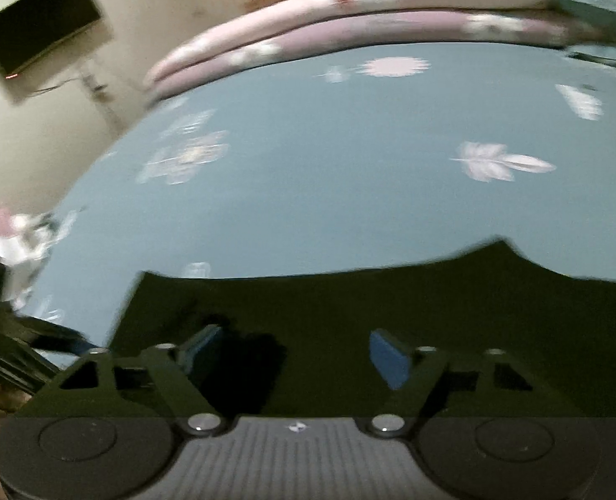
Give the 3D distance separating the surface at (406, 210) and the garment at (454, 307). Measure in cm.
12.4 centimetres
Looking at this photo, what's the depth of the surface at (279, 171) in cm?
43.0 centimetres
camera to the garment at (454, 307) distance pls
Measure in cm.
21.7 centimetres
